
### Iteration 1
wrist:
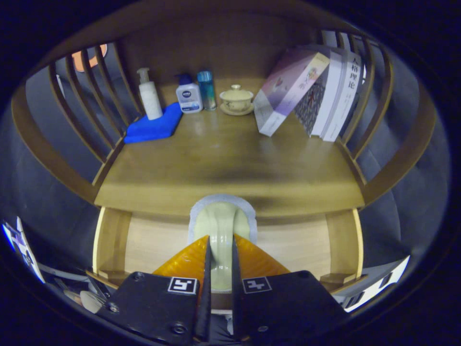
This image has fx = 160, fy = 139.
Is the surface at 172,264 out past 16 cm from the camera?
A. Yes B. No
B
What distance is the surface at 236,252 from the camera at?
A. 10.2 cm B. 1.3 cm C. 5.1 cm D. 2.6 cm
A
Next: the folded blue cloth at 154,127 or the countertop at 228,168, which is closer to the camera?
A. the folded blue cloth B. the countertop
B
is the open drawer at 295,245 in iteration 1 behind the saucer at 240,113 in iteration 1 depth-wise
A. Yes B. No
B
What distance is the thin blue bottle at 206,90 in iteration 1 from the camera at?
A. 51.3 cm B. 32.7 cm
B

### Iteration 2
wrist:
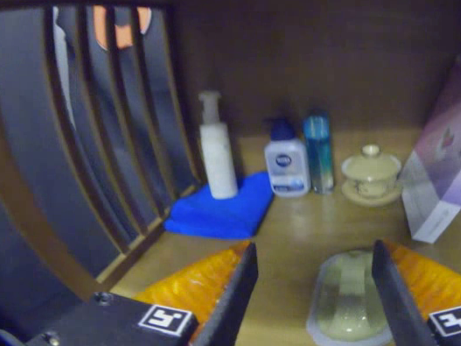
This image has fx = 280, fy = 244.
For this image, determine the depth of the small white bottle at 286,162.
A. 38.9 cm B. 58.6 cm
A

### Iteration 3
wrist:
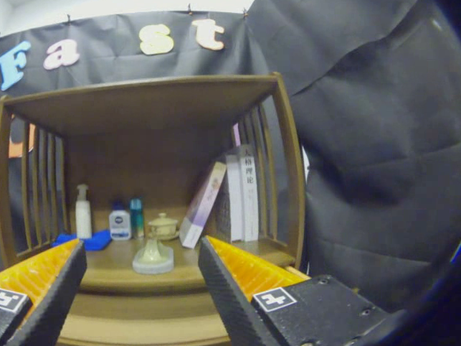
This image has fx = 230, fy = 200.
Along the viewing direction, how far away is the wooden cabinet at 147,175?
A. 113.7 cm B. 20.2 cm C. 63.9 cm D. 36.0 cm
C
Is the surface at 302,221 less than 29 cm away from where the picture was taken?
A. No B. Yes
A
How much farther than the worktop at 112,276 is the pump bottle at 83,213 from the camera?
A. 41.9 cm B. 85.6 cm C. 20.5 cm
C
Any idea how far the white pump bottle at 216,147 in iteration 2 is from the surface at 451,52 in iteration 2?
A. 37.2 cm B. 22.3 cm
A
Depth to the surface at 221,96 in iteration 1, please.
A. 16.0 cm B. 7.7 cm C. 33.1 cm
C

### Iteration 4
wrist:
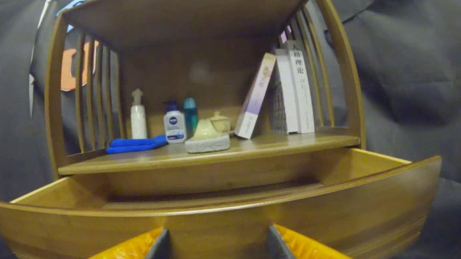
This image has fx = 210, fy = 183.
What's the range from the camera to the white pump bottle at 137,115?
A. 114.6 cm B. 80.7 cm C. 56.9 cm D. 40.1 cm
C
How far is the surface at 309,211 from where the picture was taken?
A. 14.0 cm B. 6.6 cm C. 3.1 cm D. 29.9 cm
A
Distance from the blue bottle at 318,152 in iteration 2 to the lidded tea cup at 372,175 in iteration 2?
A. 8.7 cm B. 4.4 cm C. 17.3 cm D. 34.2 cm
A
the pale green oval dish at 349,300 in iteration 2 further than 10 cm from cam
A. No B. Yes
B
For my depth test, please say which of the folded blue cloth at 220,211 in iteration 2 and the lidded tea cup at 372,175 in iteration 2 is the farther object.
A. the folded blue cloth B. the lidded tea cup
A
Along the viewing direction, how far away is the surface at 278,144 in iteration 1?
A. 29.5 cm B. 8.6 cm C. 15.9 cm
A
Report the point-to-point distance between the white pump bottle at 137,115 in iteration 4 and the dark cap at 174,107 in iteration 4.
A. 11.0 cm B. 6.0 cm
A
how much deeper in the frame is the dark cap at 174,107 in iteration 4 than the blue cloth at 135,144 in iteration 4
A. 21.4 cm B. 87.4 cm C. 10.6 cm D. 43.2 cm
C
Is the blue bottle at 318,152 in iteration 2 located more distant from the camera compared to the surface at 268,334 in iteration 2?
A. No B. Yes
B
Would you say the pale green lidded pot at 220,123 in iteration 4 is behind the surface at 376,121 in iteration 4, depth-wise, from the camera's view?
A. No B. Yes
A
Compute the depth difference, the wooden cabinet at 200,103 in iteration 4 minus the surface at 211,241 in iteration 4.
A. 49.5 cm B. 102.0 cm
A
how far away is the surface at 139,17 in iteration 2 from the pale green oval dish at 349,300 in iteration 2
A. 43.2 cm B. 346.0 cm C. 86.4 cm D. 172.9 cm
A
